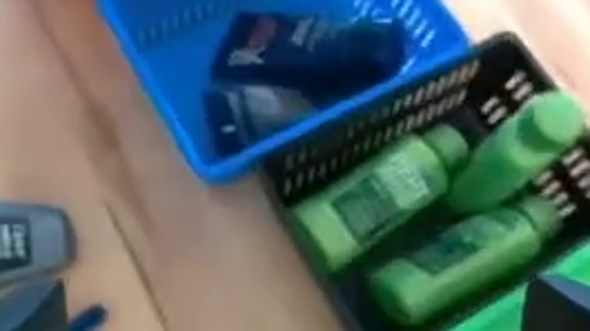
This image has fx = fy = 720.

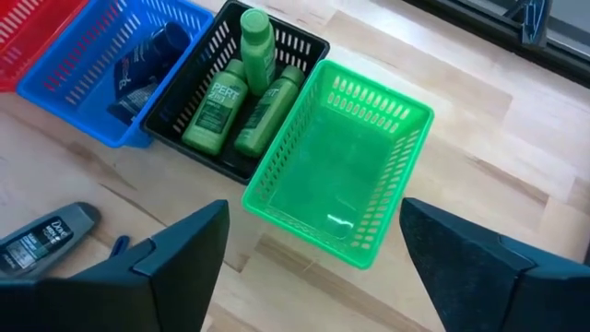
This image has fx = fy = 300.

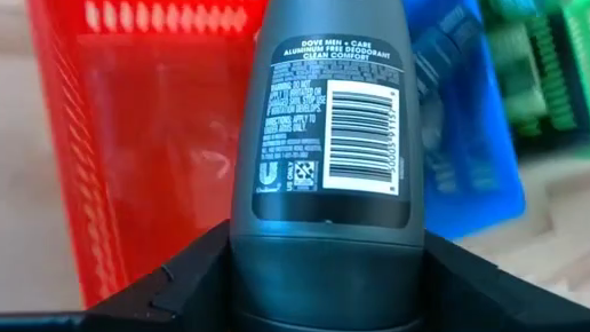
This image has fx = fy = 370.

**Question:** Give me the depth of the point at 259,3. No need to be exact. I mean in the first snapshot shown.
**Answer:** 0.43 m

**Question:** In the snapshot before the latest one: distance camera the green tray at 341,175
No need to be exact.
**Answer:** 0.30 m

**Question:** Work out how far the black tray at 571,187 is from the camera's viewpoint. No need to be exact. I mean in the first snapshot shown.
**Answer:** 0.38 m

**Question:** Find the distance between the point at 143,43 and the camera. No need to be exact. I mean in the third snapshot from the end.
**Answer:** 0.40 m

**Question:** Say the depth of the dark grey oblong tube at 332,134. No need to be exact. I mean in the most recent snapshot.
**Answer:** 0.08 m

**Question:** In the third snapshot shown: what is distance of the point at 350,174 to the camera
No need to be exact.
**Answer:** 0.07 m

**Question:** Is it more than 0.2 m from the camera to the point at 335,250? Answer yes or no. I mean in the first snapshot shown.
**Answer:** yes

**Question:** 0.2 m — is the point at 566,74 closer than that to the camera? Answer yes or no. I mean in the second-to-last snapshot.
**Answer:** no

